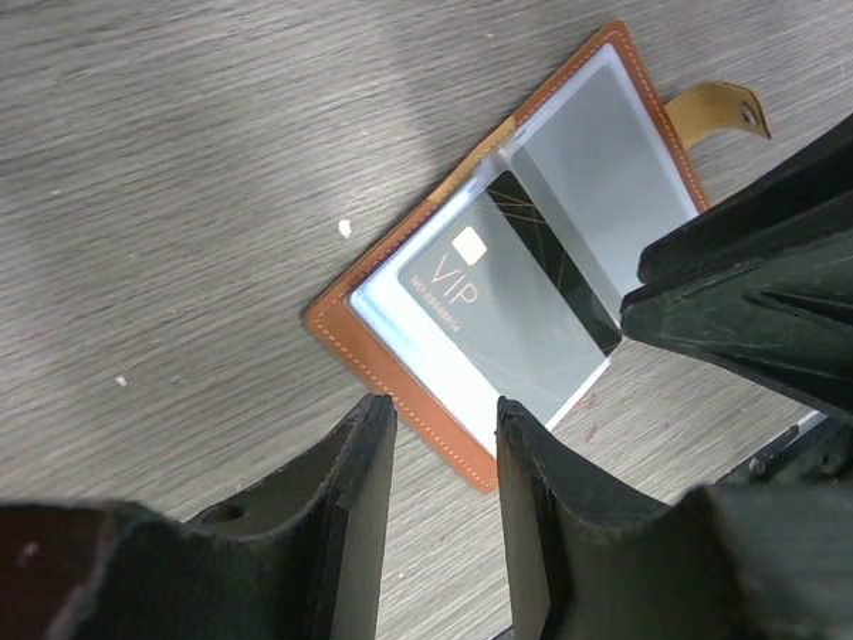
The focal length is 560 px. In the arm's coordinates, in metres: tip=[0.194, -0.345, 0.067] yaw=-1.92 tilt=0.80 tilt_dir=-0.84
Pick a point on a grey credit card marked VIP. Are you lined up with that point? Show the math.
Grey credit card marked VIP: at (474, 277)
Going straight down, the gripper lands at: (383, 373)
Error right in the picture ≈ 0.032 m
Error up in the picture ≈ 0.033 m
Picture right, in the arm's axes = (cos(yaw), sin(yaw)) = (cos(-1.92), sin(-1.92)) = (-0.342, -0.940)
Picture up, in the arm's axes = (-sin(yaw), cos(yaw)) = (0.940, -0.342)
Move = error right × picture right + error up × picture up = 0.032 × (-0.342, -0.940) + 0.033 × (0.940, -0.342) = (0.020, -0.041) m
Goal = tip + move = (0.194, -0.345) + (0.020, -0.041) = (0.214, -0.386) m
Distance to move = √(0.020² + (-0.041)²) = 0.046 m
Lined up (within 0.02 m)? 0.046 ≥ 0.02, so no
